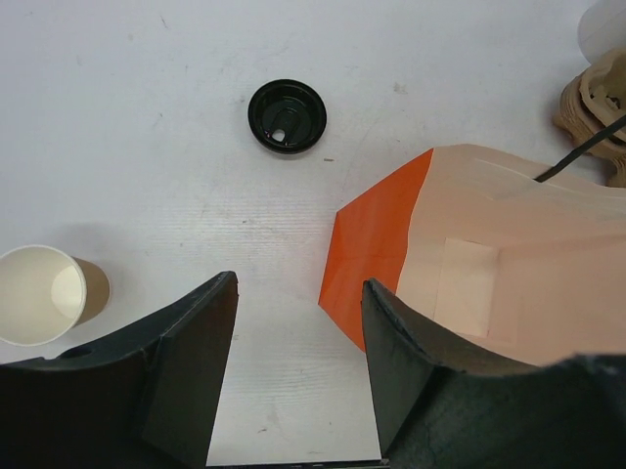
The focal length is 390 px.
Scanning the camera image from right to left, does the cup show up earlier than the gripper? No
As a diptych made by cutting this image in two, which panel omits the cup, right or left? Right
